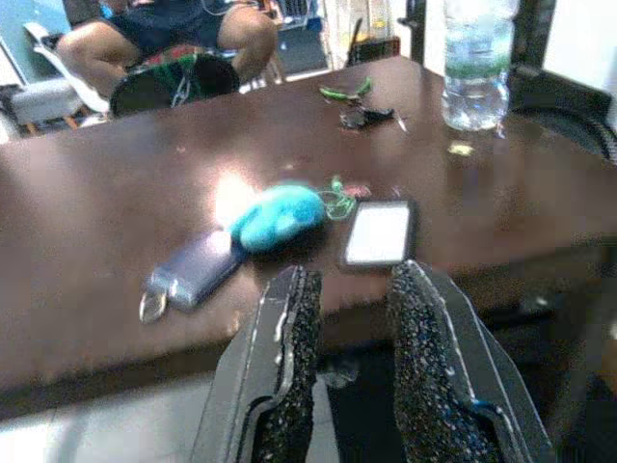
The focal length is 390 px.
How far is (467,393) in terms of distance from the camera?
0.063 metres

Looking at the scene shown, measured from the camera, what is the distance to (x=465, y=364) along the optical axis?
67 millimetres

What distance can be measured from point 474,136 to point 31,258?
521 millimetres

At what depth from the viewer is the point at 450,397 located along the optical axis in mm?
65

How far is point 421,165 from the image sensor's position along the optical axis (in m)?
0.443

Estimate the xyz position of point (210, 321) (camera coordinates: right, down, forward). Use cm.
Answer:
(-7.8, 7.1, 30.8)

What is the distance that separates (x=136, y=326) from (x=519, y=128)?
1.511ft

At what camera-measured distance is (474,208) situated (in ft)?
1.197

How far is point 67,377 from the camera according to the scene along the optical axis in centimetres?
29.5

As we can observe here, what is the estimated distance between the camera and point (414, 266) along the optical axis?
9.6cm

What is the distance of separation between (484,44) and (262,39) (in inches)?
34.14

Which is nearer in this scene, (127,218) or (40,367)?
(40,367)

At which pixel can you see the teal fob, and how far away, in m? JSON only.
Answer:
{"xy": [280, 214], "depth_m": 0.347}

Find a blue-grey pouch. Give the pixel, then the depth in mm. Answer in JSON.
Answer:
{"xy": [190, 269], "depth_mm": 354}

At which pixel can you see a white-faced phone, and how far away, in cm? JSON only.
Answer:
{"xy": [380, 234], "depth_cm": 34.9}

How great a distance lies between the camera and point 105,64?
1.189 meters

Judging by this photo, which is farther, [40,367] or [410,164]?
[410,164]

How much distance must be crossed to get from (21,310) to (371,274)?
316mm

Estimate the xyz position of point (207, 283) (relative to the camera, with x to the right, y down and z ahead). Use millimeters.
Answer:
(-88, 45, 336)

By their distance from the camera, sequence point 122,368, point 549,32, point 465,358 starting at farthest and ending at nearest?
point 549,32
point 122,368
point 465,358
